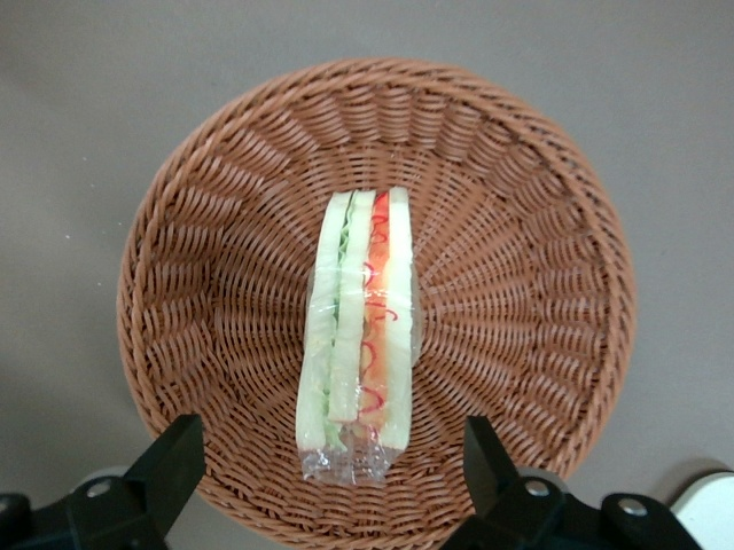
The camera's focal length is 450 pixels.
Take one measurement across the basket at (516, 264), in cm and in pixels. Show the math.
Real span ≈ 29.1 cm
Edges: (148, 427), (596, 180)
Span in the image = √((596 − 148)² + (427 − 180)²) = 512 px
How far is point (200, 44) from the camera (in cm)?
27.8
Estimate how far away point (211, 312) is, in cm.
29.4
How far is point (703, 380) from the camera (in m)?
0.322
